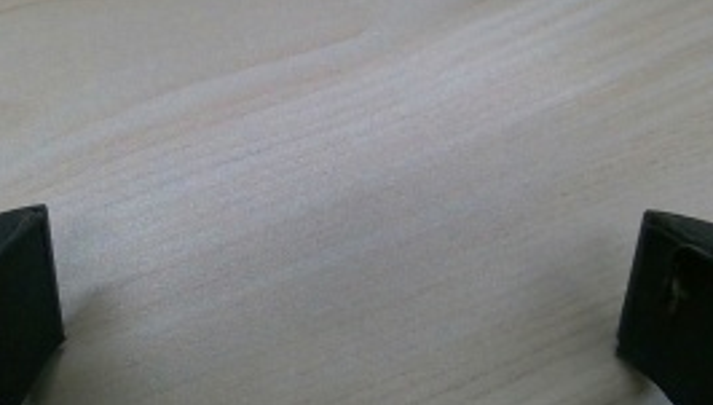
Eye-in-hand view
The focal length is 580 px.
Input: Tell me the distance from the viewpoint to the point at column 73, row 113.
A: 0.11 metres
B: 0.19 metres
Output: A
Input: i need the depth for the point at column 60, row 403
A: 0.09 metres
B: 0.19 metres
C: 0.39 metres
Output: A
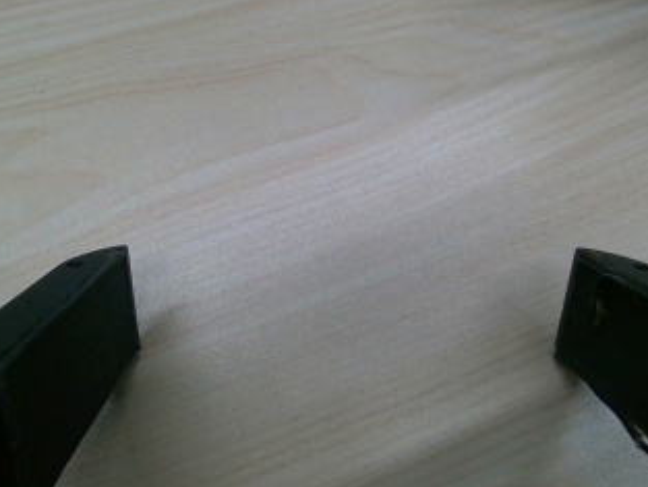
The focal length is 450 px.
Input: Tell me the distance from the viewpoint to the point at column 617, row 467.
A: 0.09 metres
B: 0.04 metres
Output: A
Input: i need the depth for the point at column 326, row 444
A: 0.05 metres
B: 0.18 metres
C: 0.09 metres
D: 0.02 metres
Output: C
